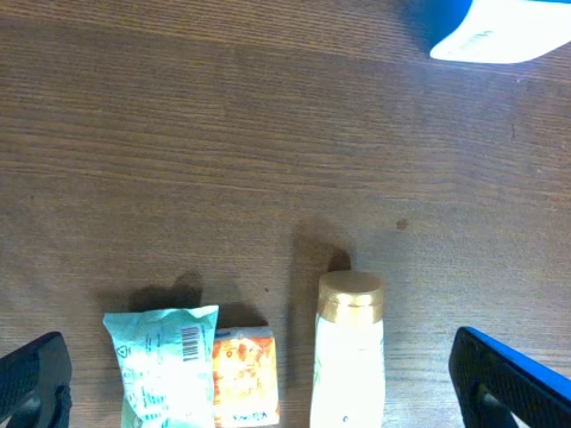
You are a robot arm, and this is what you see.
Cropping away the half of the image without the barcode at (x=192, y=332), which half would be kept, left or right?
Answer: left
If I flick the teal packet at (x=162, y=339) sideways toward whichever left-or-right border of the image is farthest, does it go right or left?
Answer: right
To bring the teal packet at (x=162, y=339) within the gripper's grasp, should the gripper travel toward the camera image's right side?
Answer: no
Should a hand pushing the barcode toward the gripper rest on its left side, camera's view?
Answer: yes
